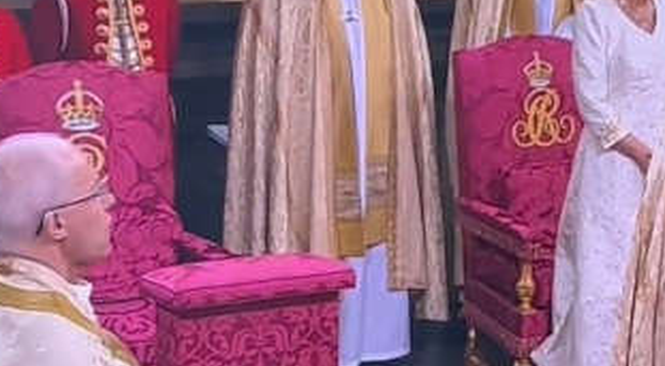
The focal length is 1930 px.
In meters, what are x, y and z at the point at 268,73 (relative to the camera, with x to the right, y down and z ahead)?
(-0.25, -0.42, 7.51)

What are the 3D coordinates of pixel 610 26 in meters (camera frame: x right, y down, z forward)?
(0.95, -0.53, 6.59)

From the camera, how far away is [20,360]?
338 cm

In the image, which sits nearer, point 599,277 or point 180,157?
point 599,277

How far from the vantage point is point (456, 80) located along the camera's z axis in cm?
719

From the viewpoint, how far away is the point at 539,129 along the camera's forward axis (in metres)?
7.27

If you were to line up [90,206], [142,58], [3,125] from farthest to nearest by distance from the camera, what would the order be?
[142,58], [3,125], [90,206]

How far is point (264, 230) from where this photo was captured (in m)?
7.58

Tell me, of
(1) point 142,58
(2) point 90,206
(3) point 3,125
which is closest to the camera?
(2) point 90,206

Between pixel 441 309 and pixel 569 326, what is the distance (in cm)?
109

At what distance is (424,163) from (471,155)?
0.56 m

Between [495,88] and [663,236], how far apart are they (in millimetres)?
2366

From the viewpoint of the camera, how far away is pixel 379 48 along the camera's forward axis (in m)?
7.66

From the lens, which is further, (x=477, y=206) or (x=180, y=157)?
(x=180, y=157)

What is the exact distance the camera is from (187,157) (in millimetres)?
8591

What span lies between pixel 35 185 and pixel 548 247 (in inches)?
148

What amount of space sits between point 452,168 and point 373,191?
438mm

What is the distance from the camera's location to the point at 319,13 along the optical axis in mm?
7525

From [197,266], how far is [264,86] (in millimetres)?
2208

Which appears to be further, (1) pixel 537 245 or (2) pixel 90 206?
(1) pixel 537 245

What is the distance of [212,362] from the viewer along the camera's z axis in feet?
17.1

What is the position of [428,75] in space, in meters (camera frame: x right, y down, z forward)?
(0.39, -0.43, 7.82)

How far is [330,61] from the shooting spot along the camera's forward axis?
298 inches
